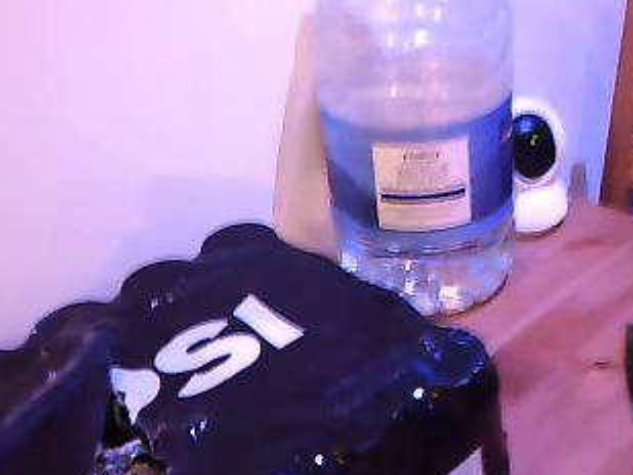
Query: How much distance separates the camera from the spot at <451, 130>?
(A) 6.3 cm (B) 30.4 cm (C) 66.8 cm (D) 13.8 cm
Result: (C) 66.8 cm
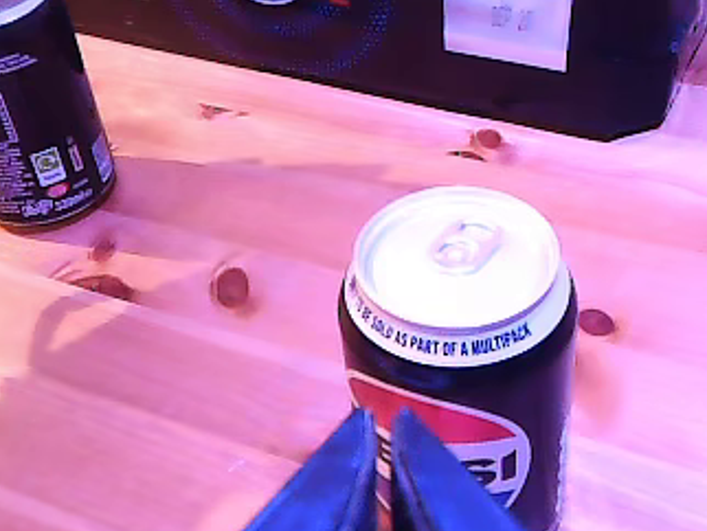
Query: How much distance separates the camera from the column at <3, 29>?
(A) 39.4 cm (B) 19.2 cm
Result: (A) 39.4 cm
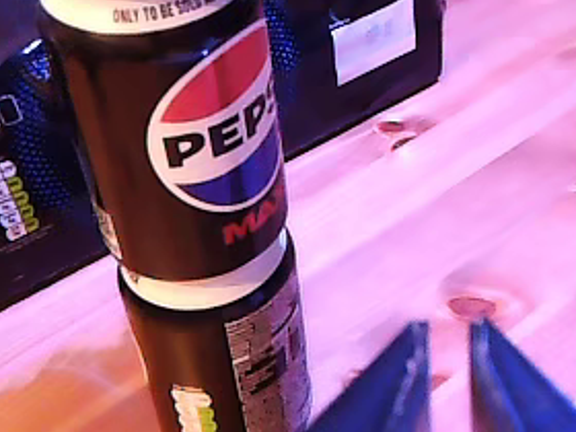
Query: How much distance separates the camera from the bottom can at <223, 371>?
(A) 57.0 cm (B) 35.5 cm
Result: (B) 35.5 cm
